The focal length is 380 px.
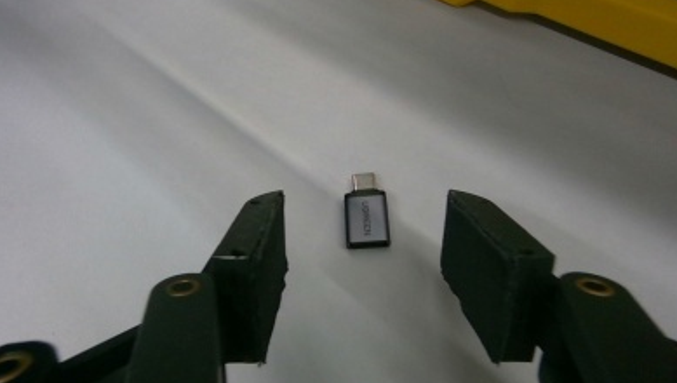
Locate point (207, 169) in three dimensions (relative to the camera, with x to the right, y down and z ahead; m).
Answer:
(-0.050, -0.008, 0.144)

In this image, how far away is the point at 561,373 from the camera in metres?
0.06

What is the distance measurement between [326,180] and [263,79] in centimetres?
5.8

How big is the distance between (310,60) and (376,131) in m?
0.05

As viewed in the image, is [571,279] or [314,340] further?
[314,340]

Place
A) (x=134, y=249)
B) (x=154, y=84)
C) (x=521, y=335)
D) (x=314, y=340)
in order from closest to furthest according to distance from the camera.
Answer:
1. (x=521, y=335)
2. (x=314, y=340)
3. (x=134, y=249)
4. (x=154, y=84)

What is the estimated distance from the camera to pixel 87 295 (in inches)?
4.98

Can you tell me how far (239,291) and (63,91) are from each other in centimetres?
16.5

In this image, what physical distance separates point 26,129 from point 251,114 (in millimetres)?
104

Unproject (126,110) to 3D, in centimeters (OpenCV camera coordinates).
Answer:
(-9.3, -3.5, 16.3)

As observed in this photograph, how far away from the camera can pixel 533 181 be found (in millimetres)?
127

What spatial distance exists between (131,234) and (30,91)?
0.10 meters

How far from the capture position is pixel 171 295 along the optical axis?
2.47 inches

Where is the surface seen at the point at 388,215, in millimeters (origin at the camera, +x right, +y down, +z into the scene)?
(17, 8, 128)

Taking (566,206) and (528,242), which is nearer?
(528,242)

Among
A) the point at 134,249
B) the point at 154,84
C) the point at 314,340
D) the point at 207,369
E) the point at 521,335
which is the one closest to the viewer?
the point at 207,369

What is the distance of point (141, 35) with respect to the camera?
0.18 metres

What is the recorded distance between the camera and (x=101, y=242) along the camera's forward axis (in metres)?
0.14

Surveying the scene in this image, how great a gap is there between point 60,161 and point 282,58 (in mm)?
103

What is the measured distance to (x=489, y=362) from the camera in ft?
0.34

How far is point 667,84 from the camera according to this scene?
0.14 meters

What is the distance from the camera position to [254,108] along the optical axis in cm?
15.5

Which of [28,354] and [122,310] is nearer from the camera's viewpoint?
[28,354]
